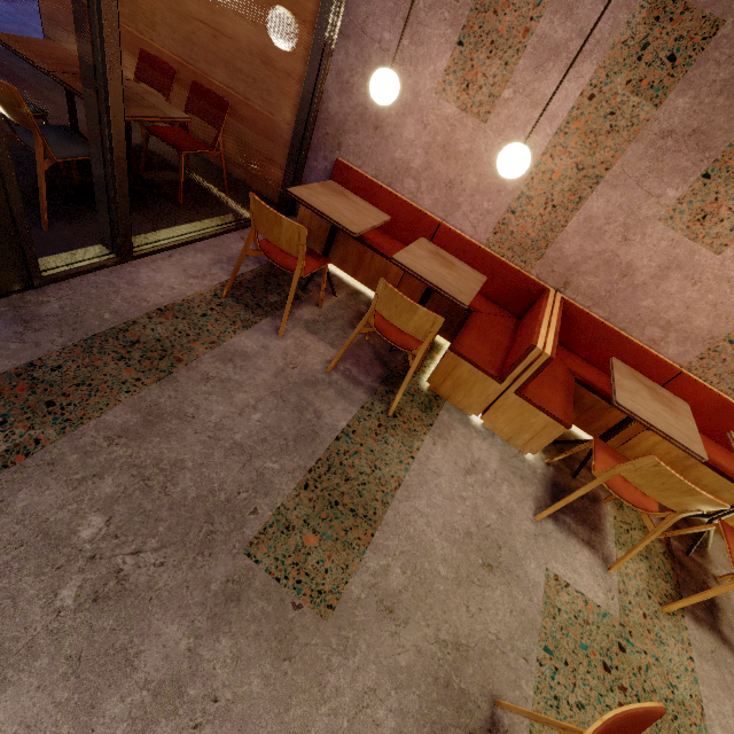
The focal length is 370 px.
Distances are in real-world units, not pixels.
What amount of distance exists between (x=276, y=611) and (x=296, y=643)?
0.15 m

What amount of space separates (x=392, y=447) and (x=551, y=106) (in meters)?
2.76

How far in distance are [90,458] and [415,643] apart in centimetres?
175

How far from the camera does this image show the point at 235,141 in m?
4.07

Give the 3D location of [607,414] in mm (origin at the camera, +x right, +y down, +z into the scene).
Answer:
(2059, 408, 3145)

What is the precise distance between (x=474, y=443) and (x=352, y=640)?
1559 millimetres

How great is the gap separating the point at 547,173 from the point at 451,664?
10.9 feet

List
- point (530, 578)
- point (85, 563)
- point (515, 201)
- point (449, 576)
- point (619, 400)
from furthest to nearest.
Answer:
1. point (515, 201)
2. point (619, 400)
3. point (530, 578)
4. point (449, 576)
5. point (85, 563)

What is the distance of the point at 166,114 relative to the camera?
9.32 feet

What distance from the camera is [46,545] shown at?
1.46 metres

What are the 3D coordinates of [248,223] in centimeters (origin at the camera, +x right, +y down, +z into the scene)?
(-117, -142, 361)

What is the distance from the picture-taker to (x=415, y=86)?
10.0 ft

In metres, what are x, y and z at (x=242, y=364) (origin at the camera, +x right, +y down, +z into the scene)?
(-0.83, -0.02, 2.44)

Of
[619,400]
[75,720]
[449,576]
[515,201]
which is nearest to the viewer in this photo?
[75,720]

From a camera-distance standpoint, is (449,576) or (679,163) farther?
(679,163)

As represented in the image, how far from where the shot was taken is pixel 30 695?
3.91 ft

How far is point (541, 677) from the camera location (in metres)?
1.81

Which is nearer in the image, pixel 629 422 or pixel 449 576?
pixel 449 576

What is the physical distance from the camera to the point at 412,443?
252 centimetres

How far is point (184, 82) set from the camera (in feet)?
13.1

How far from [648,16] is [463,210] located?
61.8 inches

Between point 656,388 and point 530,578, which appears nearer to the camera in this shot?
point 530,578

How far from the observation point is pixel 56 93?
13.3ft
